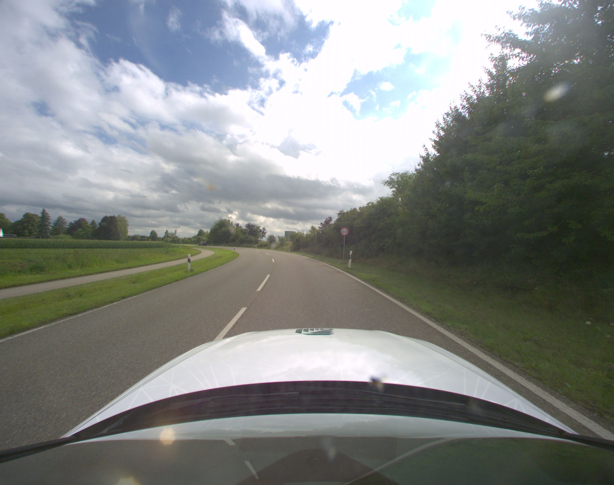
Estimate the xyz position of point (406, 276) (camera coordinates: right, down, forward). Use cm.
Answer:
(459, 166, 1107)

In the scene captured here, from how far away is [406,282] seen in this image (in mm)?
9241

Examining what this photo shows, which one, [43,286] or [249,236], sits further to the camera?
[249,236]

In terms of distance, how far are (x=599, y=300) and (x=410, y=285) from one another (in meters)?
4.32

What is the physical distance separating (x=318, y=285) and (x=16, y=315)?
781 cm

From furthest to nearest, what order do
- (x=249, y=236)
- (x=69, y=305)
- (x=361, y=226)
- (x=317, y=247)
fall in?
1. (x=249, y=236)
2. (x=317, y=247)
3. (x=361, y=226)
4. (x=69, y=305)

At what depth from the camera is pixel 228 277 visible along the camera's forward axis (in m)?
10.7

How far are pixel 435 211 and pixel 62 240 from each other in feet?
291

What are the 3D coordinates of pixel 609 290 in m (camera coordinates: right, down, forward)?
(6.85, 1.13, 5.28)

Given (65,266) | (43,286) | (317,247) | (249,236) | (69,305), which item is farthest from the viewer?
(249,236)

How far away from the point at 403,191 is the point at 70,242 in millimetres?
85854

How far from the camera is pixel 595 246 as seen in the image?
20.6 feet

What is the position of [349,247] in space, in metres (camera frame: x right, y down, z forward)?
(3.63, 0.61, 21.89)

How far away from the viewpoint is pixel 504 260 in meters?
8.04

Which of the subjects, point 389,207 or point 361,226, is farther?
point 361,226

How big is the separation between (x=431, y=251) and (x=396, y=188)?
6013mm

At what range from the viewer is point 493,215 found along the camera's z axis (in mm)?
7280

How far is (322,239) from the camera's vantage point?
32328mm

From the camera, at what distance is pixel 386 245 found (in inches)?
702

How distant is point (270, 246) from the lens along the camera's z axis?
199 ft

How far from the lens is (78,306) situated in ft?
19.3

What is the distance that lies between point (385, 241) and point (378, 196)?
11.3ft

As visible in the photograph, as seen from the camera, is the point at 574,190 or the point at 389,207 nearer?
the point at 574,190
